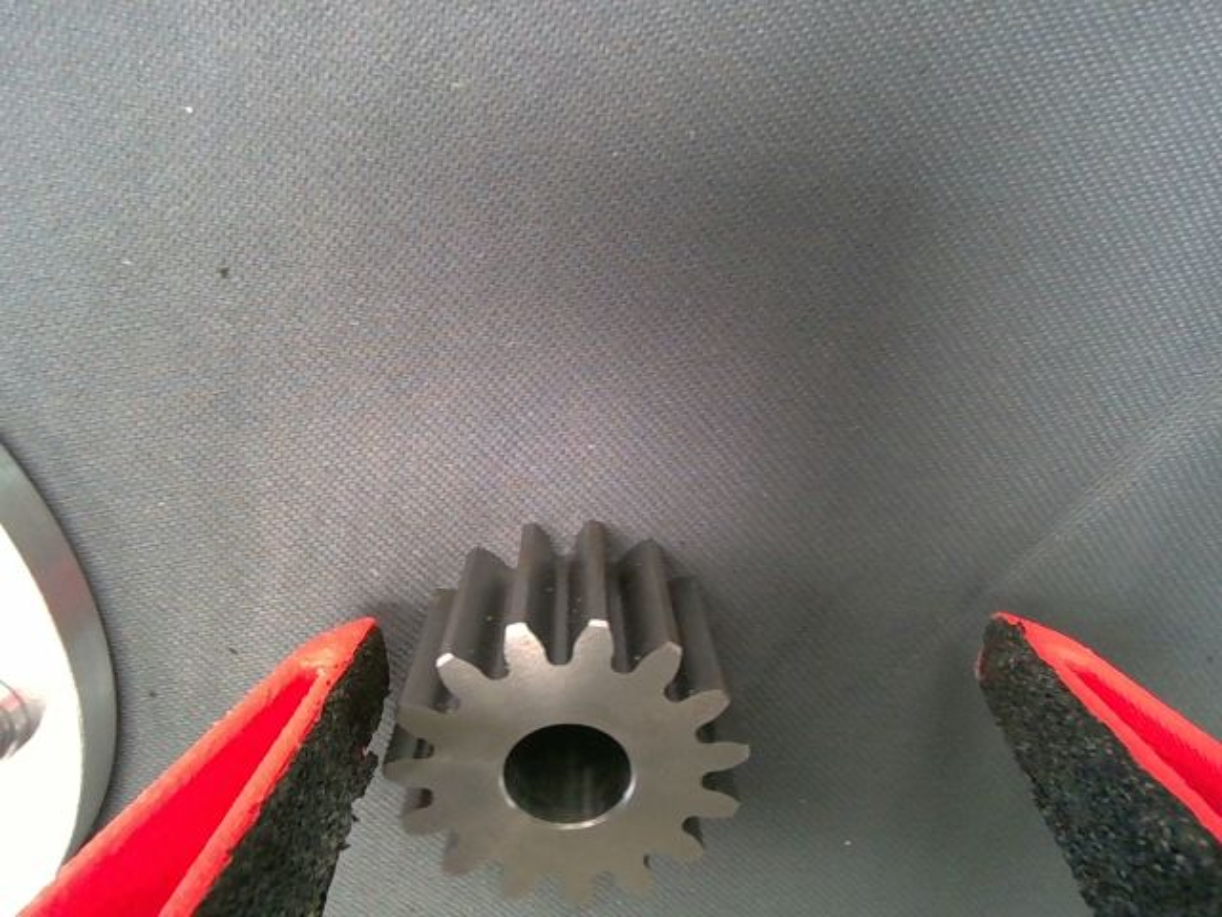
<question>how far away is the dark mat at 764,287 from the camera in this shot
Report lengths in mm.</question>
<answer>90 mm</answer>
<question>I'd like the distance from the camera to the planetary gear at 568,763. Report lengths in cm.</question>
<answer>9.0 cm</answer>
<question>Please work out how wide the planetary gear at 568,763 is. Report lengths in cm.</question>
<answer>3.8 cm</answer>
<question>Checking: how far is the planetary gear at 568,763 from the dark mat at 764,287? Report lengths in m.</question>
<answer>0.063 m</answer>
